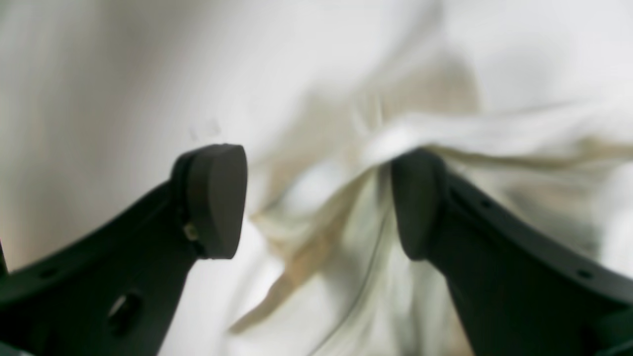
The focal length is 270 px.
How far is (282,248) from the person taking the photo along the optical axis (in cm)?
18.6

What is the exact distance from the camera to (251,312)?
0.607 ft

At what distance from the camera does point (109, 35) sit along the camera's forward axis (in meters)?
0.196

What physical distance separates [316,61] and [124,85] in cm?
14.1

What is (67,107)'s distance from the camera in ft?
0.650

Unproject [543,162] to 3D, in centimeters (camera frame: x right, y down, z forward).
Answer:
(14.6, -1.0, 17.3)

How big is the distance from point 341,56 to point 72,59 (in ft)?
0.652

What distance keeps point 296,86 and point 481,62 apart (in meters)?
0.121

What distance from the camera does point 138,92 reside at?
19.6 cm

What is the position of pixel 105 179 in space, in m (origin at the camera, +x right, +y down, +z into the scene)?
(-0.155, 0.001, 0.197)

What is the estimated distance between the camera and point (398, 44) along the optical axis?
0.178m

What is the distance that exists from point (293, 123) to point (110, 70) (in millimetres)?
142

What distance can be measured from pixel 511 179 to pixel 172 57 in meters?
0.246

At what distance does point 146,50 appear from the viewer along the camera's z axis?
195 millimetres

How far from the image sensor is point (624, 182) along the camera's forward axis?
165 mm

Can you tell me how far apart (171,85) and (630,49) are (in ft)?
0.969

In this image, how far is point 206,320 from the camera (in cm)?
18.6

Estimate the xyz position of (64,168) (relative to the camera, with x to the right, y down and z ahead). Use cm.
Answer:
(-18.7, -0.7, 19.8)
